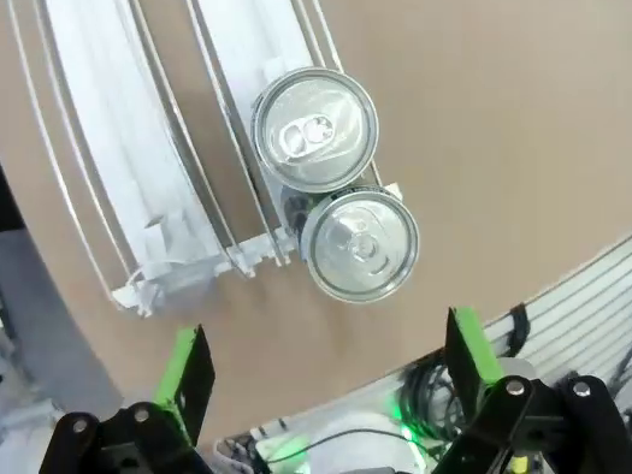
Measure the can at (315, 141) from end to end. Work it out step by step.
Physical size ≈ 5.5 cm
Edge pixels: (315, 67), (315, 193)
Size in the image = 193 − 67 = 126 px
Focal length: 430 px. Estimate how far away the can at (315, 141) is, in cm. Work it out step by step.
Depth = focal length × physical size ÷ size in the image = 430 × 5.5 ÷ 126 = 18.8 cm
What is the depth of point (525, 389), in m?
0.09
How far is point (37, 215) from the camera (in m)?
0.31
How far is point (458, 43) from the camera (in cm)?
33.4
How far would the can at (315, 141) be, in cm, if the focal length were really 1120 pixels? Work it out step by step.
Depth = focal length × physical size ÷ size in the image = 1120 × 5.5 ÷ 126 = 48.9 cm
